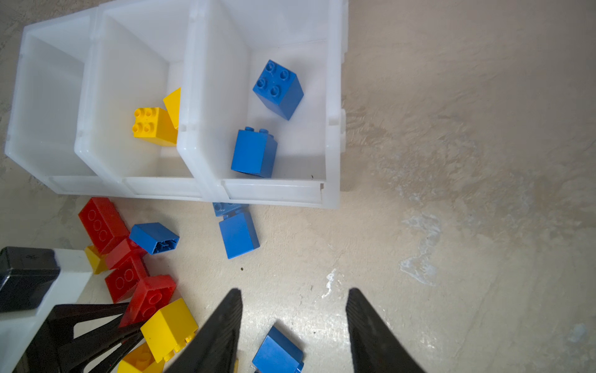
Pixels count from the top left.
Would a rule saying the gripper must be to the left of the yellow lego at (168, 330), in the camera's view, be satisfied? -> no
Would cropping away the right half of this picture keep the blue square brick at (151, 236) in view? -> yes
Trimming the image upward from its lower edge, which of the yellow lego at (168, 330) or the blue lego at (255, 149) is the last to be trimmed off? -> the blue lego
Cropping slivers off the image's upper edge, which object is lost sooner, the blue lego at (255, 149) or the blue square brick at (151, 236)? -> the blue lego
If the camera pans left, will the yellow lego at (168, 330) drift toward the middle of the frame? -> yes
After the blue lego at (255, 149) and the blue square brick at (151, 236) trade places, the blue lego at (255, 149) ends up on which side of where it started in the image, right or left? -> left
